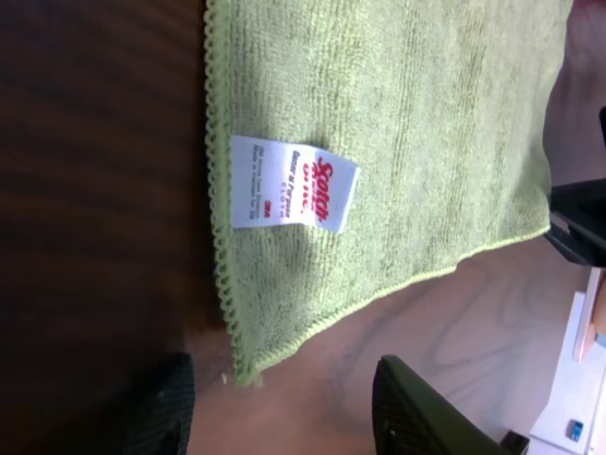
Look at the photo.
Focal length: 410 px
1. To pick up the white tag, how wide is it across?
Around 2.1 cm
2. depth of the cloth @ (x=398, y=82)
Around 14.3 cm
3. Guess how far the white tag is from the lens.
Around 10.8 cm
